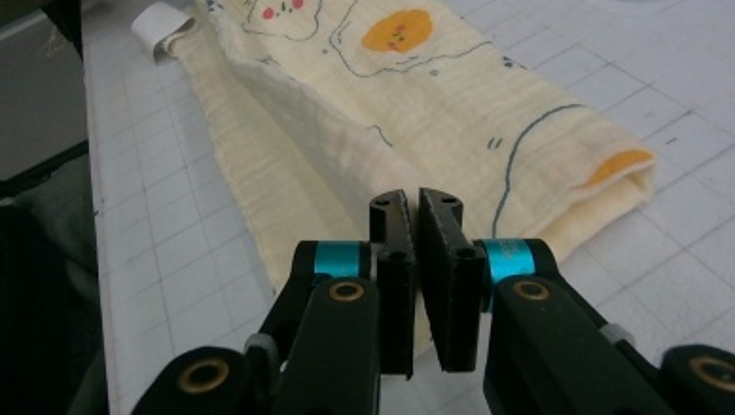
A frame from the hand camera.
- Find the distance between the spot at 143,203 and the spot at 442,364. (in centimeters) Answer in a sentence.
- In the real scene, the spot at 143,203 and the spot at 442,364 are separated by 17.4 centimeters, point to point.
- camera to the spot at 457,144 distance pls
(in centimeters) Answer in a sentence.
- The estimated depth of the spot at 457,144 from the camera is 15.8 centimeters.
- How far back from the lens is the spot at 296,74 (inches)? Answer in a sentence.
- Looking through the camera, the spot at 296,74 is about 8.5 inches away.
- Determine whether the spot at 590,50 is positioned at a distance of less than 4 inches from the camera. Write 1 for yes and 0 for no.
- 0
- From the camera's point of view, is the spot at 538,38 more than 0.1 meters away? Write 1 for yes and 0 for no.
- 1
